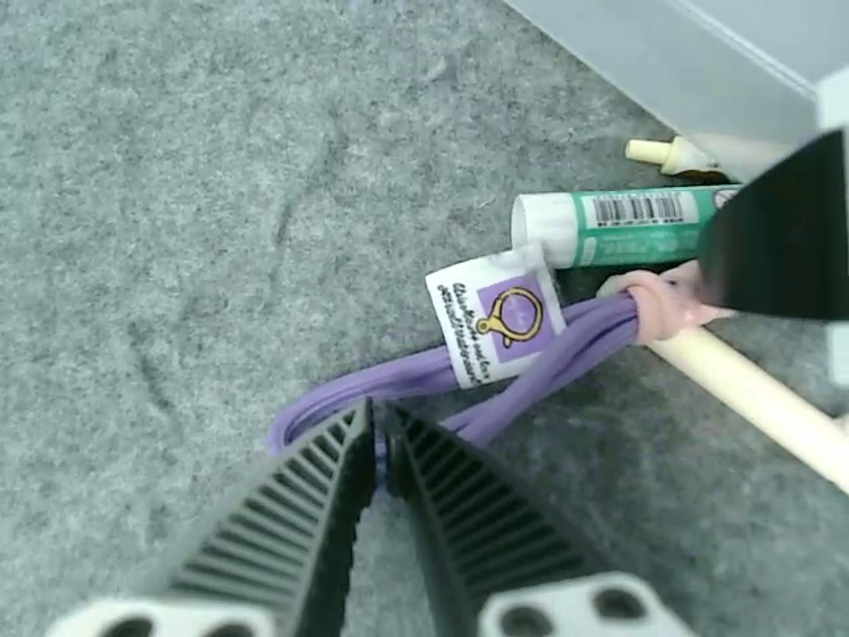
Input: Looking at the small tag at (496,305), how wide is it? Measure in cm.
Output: 2.9 cm
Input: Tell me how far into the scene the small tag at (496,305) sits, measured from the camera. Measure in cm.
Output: 14.6 cm
